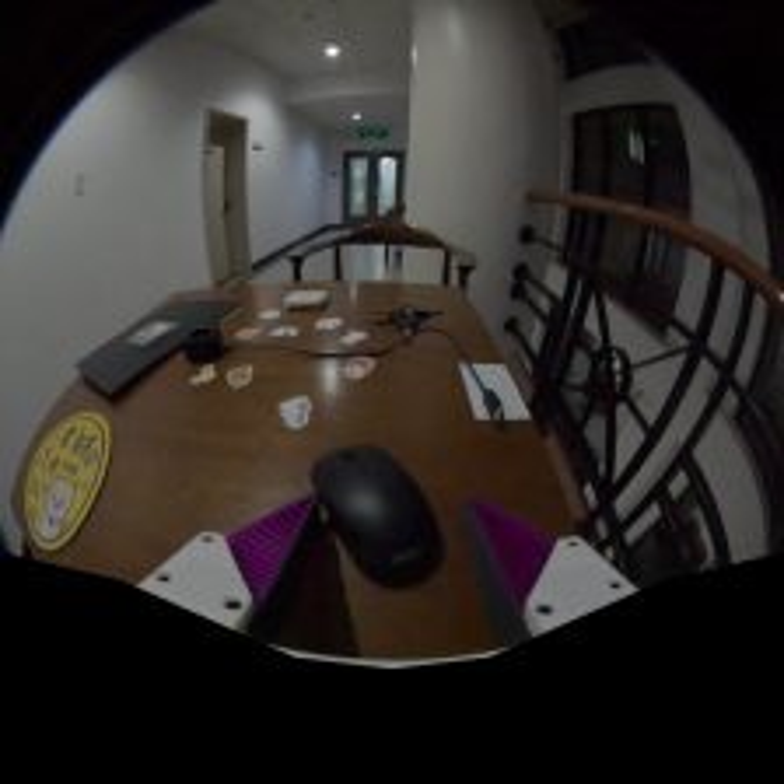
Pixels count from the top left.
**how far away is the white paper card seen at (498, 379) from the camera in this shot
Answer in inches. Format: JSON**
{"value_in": 13.3}

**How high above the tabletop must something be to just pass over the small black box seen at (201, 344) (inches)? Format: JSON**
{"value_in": 1.3}

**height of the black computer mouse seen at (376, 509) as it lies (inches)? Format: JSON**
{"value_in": 1.5}

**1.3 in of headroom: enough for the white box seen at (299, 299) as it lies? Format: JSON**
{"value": true}

